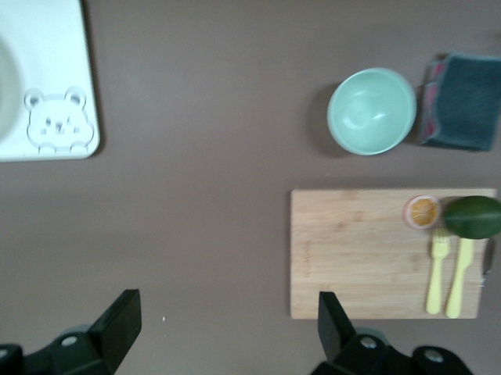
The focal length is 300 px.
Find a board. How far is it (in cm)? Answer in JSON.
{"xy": [360, 251], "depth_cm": 51.7}
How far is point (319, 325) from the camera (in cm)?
14.4
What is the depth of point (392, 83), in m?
0.432
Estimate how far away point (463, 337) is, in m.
0.552
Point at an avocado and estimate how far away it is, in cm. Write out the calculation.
Location: (473, 216)
Endpoints: (470, 196), (470, 238)
Apparent span = 238 - 196 = 42 px
Physical span ≈ 6.4 cm
Depth = focal length · physical span / apparent span = 300 · 6.4 / 42 = 45.7 cm
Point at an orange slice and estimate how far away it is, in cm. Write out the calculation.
Location: (423, 212)
Endpoints: (403, 212), (439, 212)
Apparent span = 439 - 403 = 36 px
Physical span ≈ 5.9 cm
Depth = focal length · physical span / apparent span = 300 · 5.9 / 36 = 49.2 cm
